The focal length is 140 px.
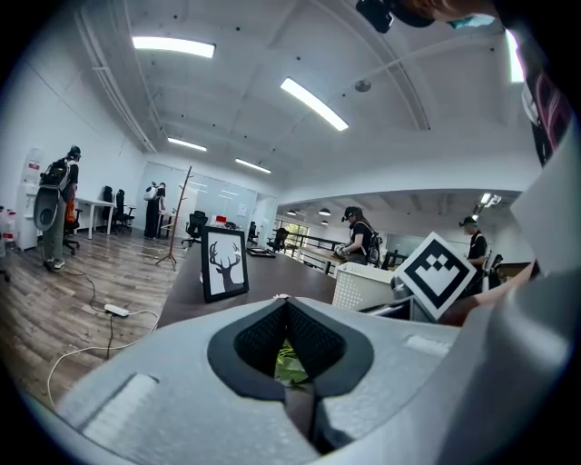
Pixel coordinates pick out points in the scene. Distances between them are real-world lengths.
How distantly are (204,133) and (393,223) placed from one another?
678.8 cm

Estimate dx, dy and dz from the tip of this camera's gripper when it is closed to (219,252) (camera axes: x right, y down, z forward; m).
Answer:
(-0.207, 0.011, 0.266)

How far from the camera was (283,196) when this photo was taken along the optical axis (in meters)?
5.435

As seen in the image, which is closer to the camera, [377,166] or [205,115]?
[377,166]

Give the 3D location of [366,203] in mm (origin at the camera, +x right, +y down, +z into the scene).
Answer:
(2504, -835, 3956)

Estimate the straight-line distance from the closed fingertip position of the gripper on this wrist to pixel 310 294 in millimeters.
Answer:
450

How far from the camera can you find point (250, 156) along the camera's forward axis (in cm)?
469.8

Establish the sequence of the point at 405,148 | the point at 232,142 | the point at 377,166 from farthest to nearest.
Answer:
the point at 232,142, the point at 377,166, the point at 405,148

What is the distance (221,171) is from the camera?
14.801 feet

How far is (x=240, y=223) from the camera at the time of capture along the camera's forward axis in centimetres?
497.1

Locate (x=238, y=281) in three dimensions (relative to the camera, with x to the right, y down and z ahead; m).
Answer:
(-0.155, 0.161, 0.407)

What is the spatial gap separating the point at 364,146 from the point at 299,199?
8.411ft

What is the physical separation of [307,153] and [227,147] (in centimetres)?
286.8

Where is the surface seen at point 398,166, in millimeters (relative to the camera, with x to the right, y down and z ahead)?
(2145, -1222, 2067)

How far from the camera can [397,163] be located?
82.40 inches

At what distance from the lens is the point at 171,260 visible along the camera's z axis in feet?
7.071

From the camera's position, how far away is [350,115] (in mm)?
2157

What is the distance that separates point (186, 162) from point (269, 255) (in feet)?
16.689

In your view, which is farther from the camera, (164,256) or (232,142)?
(232,142)

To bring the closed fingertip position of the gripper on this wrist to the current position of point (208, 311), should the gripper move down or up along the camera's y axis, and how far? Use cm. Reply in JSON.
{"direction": "down", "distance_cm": 14.0}

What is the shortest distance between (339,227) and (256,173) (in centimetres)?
379.4

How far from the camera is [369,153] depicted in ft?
8.500

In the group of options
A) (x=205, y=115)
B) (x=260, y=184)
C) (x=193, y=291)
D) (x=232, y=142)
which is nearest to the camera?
(x=193, y=291)

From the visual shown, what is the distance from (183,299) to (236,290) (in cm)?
15.5

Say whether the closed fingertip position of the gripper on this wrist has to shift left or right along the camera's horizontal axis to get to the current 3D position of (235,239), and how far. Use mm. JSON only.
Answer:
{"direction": "left", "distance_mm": 179}

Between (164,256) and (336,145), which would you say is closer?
(164,256)

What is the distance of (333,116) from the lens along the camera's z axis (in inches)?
65.53
